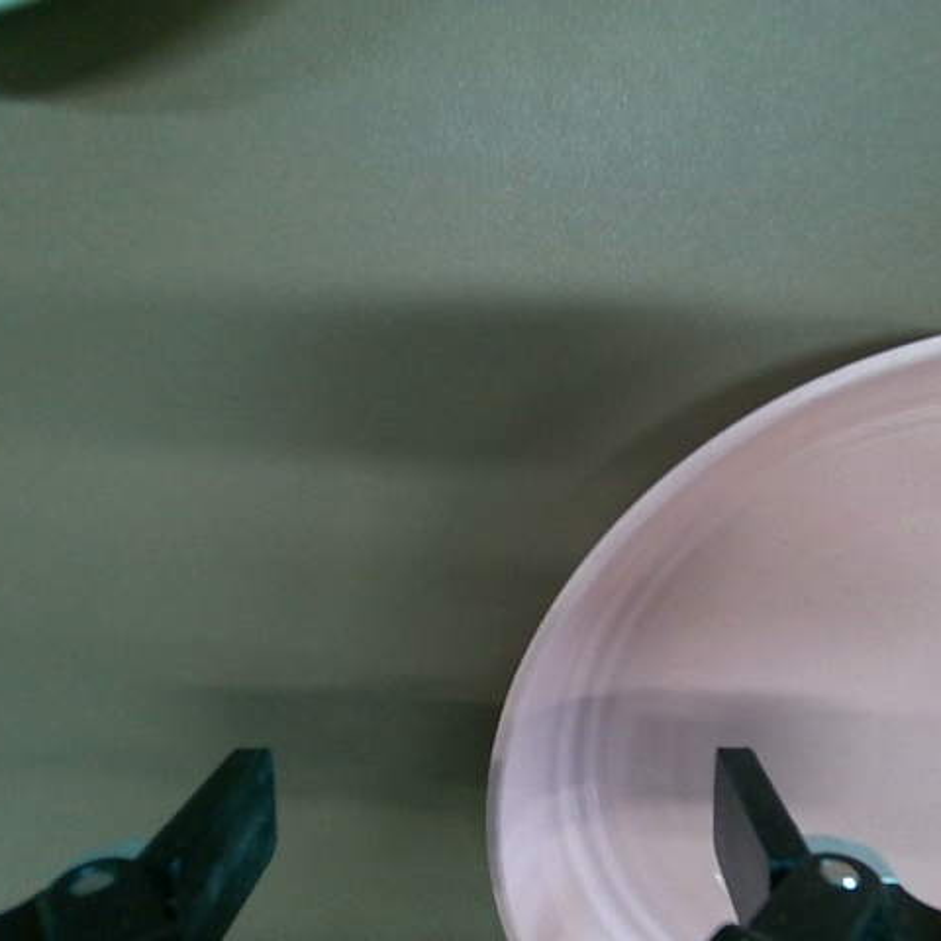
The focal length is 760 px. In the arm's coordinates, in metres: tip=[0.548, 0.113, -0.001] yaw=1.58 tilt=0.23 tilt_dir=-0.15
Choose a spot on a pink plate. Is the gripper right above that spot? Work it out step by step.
Pink plate: at (892, 589)
Spot straight below the gripper: (495, 766)
Gap right in the image ≈ 0.082 m
Gap up in the image ≈ 0.040 m
Image right, in the arm's axes = (cos(yaw), sin(yaw)) = (cos(1.58), sin(1.58)) = (-0.009, 1.000)
Image up, in the arm's axes = (-sin(yaw), cos(yaw)) = (-1.000, -0.009)
Move = gap right × image right + gap up × image up = 0.082 × (-0.009, 1.000) + 0.040 × (-1.000, -0.009) = (-0.041, 0.082) m
Target = tip + move = (0.548, 0.113) + (-0.041, 0.082) = (0.507, 0.195) m
Distance to move = √((-0.041)² + 0.082²) = 0.092 m
Lined up (within 0.02 m)? 0.092 ≥ 0.02, so no
